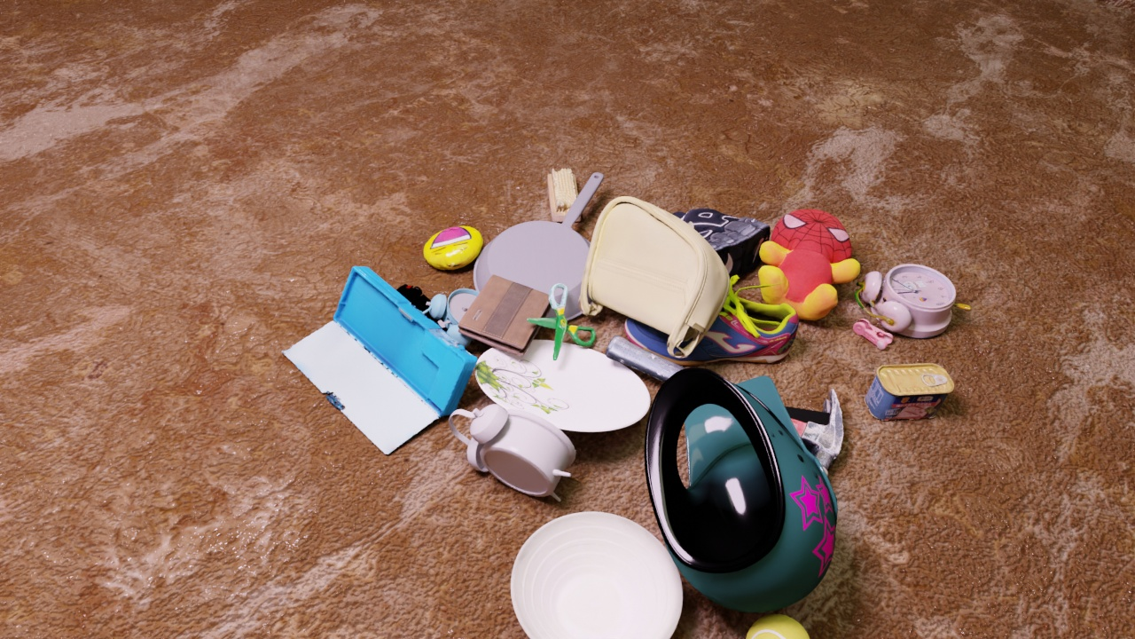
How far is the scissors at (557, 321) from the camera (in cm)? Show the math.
Edges: (552, 285), (592, 347)
True span across the view ~ 10.1 cm
Span in pixels = sqrt((592 - 552)**2 + (347 - 285)**2) = 74 px
Focal length ~ 810 px
Distance from the camera = focal length * true span / span in pixels = 810 * 10.1 / 74 = 110.6 cm
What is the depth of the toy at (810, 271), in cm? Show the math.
Edges: (809, 209), (809, 320)
True span across the view ~ 17.3 cm
Span in pixels = 320 - 209 = 111 px
Distance from the camera = focal length * true span / span in pixels = 810 * 17.3 / 111 = 126.2 cm
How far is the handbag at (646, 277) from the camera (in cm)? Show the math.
Edges: (590, 242), (723, 305)
True span across the view ~ 20.5 cm
Span in pixels = sqrt((723 - 590)**2 + (305 - 242)**2) = 147 px
Distance from the camera = focal length * true span / span in pixels = 810 * 20.5 / 147 = 113.0 cm
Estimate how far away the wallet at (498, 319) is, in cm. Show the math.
Edges: (469, 306), (534, 332)
True span across the view ~ 9.6 cm
Span in pixels = sqrt((534 - 469)**2 + (332 - 306)**2) = 70 px
Distance from the camera = focal length * true span / span in pixels = 810 * 9.6 / 70 = 111.1 cm
